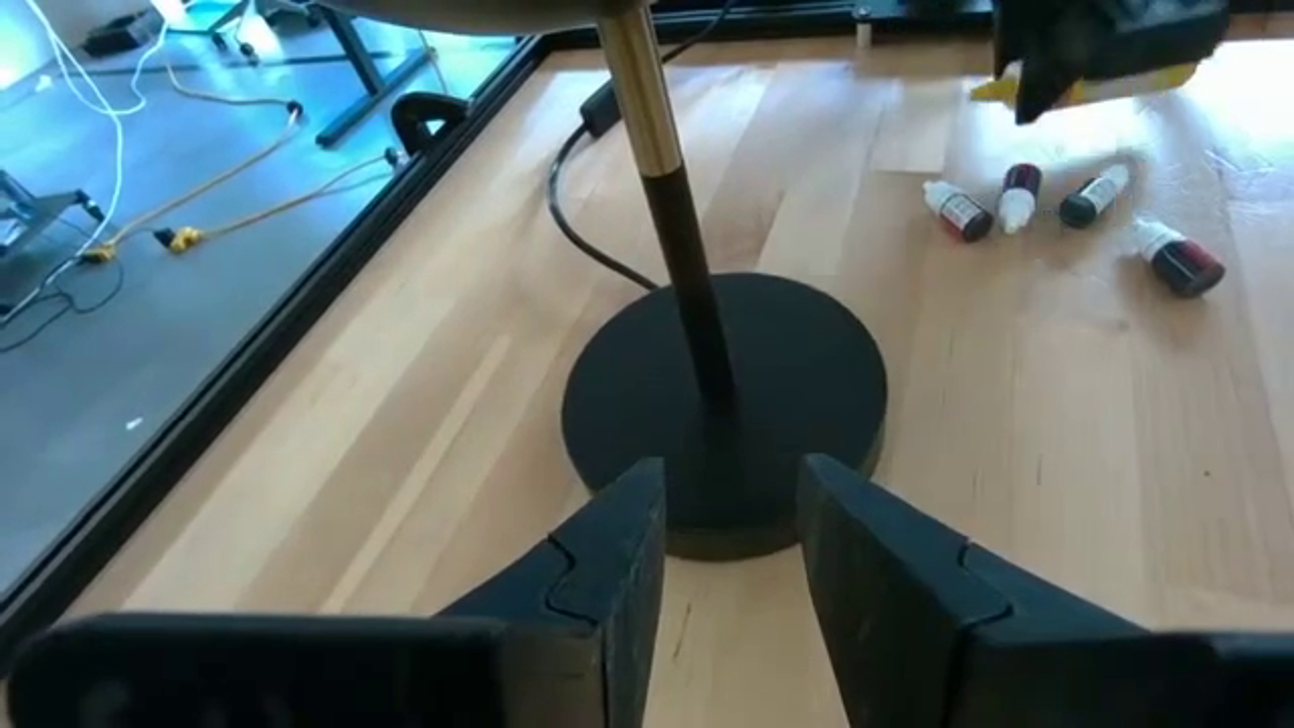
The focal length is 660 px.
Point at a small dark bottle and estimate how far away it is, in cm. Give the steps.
Pixel: (1187, 269)
Endpoints: (1134, 223), (1210, 288)
Apparent size = sqrt((1210 - 1134)^2 + (288 - 223)^2) = 100 px
Physical size: about 4.9 cm
Depth = focal length * physical size / apparent size = 660 * 4.9 / 100 = 32.3 cm
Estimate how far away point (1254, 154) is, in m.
0.365
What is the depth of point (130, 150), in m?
3.123
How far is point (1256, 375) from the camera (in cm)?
28.1
